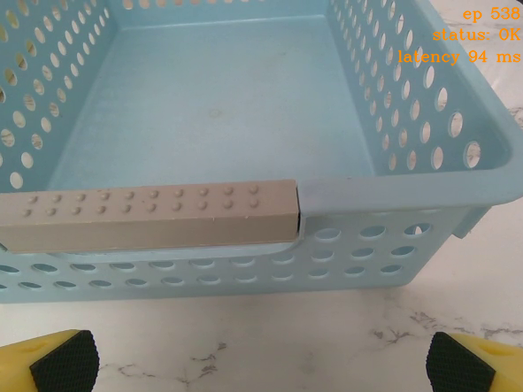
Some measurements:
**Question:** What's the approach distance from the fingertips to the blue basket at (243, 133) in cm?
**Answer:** 15.4 cm.

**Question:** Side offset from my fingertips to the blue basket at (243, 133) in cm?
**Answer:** 1.3 cm left.

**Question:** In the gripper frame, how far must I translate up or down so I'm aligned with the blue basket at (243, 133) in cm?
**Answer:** 2.2 cm up.

